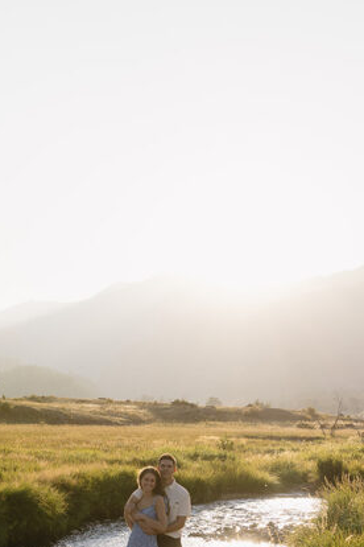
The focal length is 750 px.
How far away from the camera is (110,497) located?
3497 centimetres

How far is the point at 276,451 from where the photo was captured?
197 feet

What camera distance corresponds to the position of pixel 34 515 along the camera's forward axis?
28002 mm

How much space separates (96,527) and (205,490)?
39.0ft

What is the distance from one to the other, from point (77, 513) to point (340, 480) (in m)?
11.1

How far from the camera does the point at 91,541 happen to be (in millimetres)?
28608

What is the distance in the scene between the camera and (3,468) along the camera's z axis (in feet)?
110

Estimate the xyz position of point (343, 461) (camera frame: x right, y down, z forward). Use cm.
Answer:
(1038, 1238, 5010)

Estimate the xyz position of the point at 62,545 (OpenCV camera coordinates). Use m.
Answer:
(-4.46, 10.10, 27.54)

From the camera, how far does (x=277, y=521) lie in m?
33.9

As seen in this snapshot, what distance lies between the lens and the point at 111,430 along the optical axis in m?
77.3

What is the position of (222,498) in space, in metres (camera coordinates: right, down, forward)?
(2.19, 12.97, 43.33)

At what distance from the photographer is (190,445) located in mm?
56833

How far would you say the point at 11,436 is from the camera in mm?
56212
